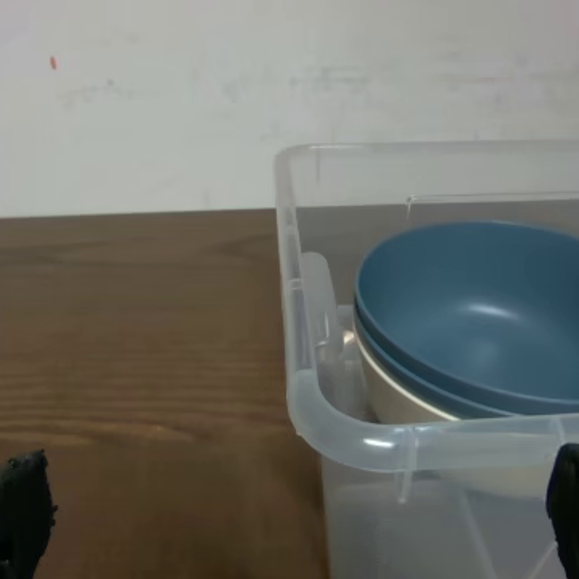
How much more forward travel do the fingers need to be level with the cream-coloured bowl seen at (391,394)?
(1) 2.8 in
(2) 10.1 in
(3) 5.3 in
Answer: (3) 5.3 in
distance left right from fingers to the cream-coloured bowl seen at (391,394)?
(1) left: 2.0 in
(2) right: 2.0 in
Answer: (2) right: 2.0 in
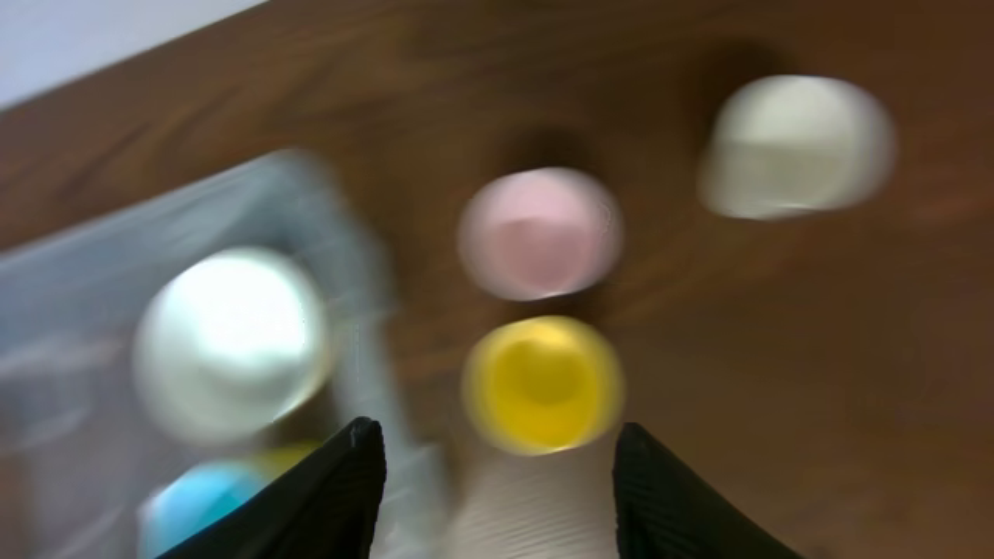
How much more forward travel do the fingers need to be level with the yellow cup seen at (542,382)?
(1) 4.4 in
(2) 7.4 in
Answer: (2) 7.4 in
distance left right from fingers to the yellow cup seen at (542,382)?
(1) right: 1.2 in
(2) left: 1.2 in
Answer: (1) right: 1.2 in
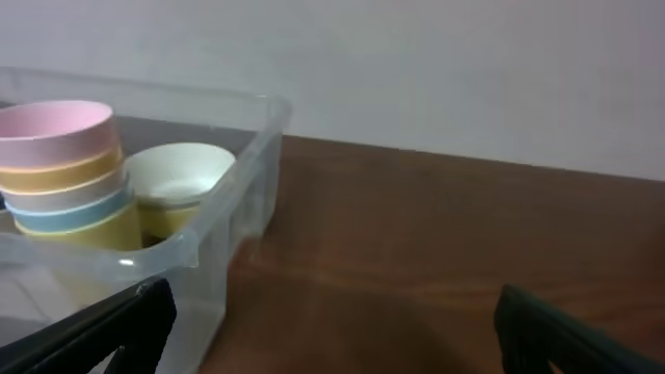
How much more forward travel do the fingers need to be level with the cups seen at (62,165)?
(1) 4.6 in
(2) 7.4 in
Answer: (1) 4.6 in
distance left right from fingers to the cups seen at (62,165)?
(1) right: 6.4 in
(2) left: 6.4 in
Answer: (2) left: 6.4 in
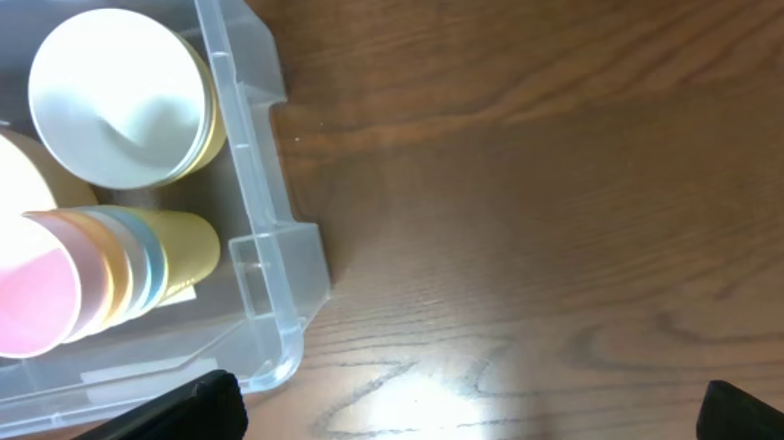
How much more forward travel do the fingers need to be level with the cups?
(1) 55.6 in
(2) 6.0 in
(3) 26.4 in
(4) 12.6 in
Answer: (2) 6.0 in
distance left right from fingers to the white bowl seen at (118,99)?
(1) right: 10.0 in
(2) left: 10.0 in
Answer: (2) left: 10.0 in
